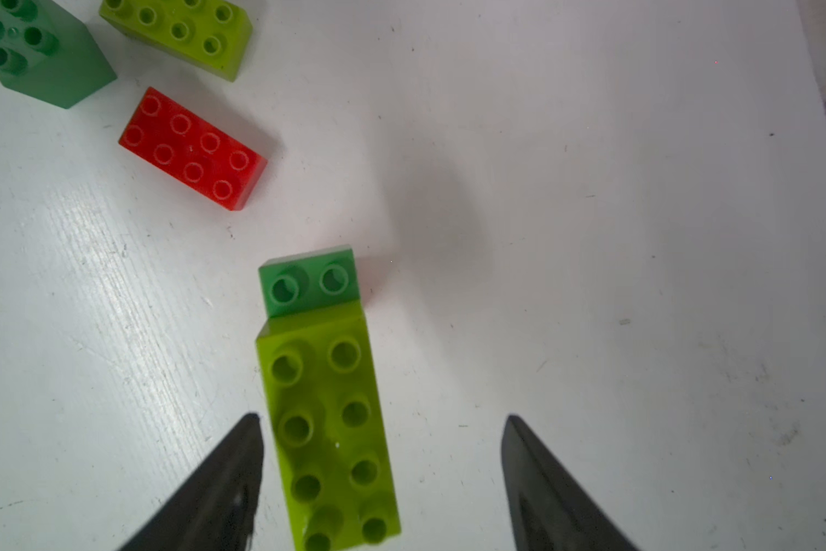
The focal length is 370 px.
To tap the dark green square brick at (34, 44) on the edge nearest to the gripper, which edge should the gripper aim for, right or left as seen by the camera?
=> right
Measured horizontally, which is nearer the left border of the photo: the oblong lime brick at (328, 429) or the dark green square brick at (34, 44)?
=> the dark green square brick
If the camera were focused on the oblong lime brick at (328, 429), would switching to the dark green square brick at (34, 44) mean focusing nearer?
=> no
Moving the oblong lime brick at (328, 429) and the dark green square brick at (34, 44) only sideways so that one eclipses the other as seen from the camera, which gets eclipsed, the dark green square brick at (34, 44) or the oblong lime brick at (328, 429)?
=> the dark green square brick
